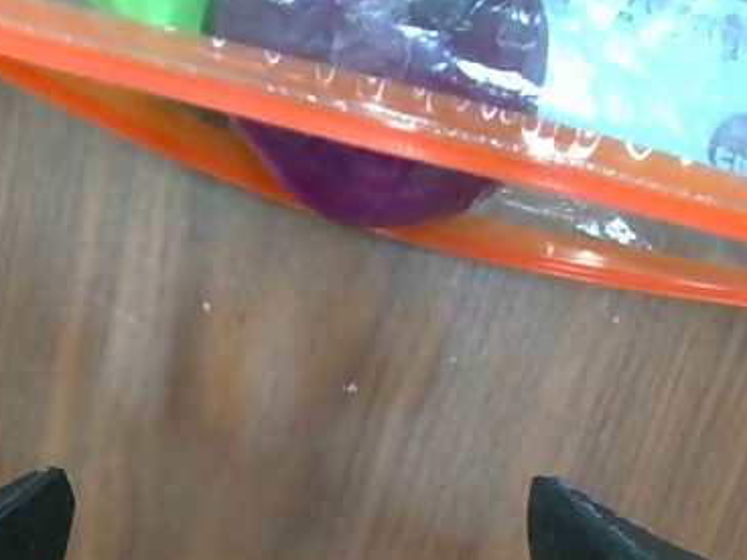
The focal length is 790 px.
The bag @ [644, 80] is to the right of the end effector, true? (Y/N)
Y
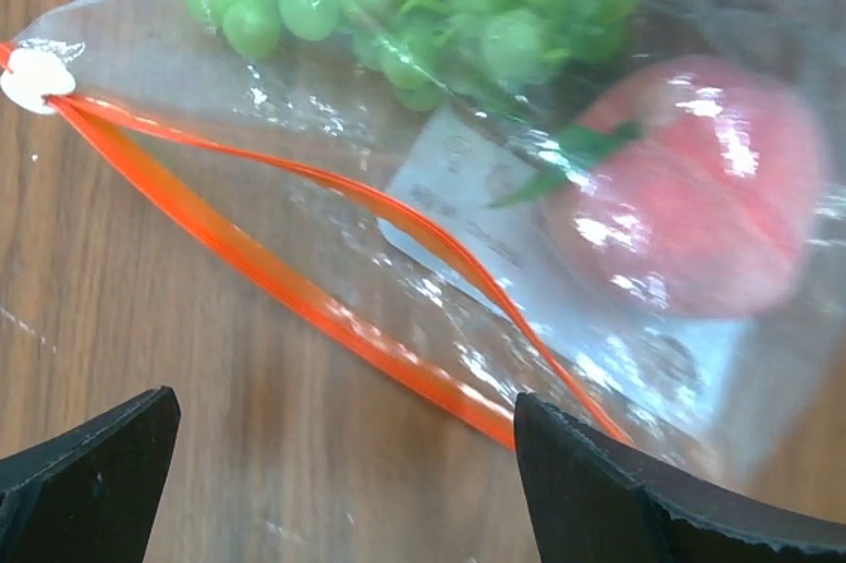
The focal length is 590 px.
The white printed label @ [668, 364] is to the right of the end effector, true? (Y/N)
Y
